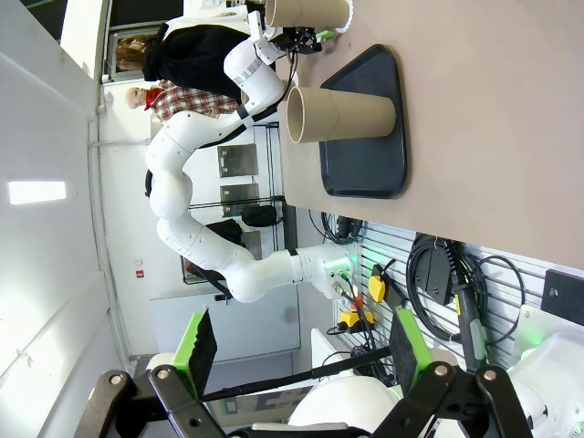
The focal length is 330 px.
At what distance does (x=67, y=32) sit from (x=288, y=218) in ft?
13.714

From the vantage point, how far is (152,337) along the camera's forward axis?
4.279m

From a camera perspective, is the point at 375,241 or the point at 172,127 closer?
the point at 172,127

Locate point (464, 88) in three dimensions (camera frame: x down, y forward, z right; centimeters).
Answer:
(-17.0, 34.0, 20.8)

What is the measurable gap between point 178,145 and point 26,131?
2383 millimetres

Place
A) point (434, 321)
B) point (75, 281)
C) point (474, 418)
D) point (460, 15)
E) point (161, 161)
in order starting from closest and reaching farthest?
point (474, 418) < point (460, 15) < point (434, 321) < point (161, 161) < point (75, 281)

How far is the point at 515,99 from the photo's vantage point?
0.891 ft

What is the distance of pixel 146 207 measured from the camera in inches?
162.33

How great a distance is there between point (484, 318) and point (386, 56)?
1.594 ft

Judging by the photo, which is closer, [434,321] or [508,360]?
[508,360]

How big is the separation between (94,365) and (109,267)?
146.0 cm

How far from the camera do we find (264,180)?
4.538m

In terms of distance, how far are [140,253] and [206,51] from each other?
10.483 feet

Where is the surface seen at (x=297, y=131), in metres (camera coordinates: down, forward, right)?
(-0.151, 0.507, 0.007)

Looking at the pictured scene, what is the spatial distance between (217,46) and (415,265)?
1677 millimetres

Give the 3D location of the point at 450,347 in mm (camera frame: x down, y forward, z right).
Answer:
(250, 607, 330)

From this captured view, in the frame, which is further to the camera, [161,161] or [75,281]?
[75,281]

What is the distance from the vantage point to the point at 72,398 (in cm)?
222.3

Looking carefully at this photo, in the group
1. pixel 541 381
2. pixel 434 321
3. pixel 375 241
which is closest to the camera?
pixel 541 381

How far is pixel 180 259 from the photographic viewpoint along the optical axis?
4297mm

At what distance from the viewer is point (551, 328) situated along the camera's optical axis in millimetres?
356

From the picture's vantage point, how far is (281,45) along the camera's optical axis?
691mm

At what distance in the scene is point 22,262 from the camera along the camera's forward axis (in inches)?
74.83
